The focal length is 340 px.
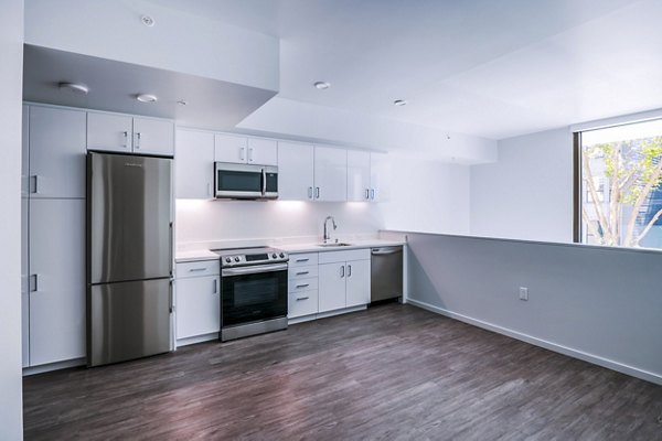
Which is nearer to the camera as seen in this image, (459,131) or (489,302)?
(489,302)

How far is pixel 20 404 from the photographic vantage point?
5.09 feet

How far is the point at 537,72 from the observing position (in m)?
3.21

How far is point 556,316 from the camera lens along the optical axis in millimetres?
3389

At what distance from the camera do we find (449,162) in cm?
650

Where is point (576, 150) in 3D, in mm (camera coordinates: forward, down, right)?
(5145, -1061, 3716)

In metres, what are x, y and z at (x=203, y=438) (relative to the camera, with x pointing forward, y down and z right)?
(2.11, 1.35, -0.79)

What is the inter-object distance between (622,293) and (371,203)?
11.1 feet

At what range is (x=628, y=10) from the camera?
7.28 ft

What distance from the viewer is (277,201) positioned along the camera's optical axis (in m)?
4.66

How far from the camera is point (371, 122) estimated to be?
4.75m

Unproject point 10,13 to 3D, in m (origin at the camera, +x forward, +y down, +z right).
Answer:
(1.30, -0.79, -1.23)

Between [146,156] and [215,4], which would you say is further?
[146,156]

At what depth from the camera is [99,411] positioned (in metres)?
2.39

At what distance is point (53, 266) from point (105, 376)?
105 cm

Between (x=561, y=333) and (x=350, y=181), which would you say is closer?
(x=561, y=333)

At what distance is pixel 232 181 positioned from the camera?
3.93 meters

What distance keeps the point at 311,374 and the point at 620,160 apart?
17.1 ft

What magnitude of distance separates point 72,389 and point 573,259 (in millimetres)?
4521

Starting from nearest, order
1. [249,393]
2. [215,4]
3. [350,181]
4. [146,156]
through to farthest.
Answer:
[215,4]
[249,393]
[146,156]
[350,181]

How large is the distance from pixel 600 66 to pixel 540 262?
1914mm

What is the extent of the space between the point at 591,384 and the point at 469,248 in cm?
181

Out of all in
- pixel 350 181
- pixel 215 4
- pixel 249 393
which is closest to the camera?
pixel 215 4
